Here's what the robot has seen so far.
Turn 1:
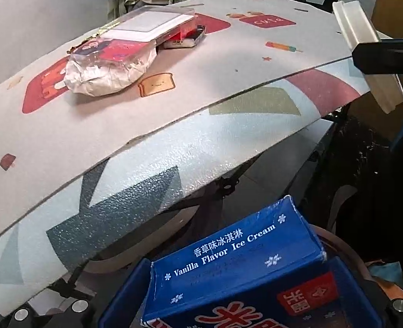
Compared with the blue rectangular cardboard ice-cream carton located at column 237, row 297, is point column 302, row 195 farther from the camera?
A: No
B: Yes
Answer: B
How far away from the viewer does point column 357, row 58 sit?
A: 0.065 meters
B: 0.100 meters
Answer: B
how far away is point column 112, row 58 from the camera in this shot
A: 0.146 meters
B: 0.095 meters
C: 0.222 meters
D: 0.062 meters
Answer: C
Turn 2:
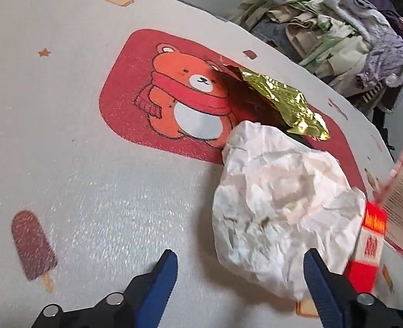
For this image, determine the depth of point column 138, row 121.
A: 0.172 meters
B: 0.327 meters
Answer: A
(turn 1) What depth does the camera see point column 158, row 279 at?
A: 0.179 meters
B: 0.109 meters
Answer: B
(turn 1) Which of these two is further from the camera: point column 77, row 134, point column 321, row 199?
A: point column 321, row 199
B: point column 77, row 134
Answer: A
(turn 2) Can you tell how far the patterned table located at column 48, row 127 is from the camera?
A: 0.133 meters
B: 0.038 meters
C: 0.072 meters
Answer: A
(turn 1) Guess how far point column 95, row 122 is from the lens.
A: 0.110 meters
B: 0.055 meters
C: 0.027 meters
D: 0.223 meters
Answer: D
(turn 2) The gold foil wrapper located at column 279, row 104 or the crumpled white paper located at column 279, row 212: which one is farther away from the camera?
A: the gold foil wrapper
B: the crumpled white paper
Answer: A
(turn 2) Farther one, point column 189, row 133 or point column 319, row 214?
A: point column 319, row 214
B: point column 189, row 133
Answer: B
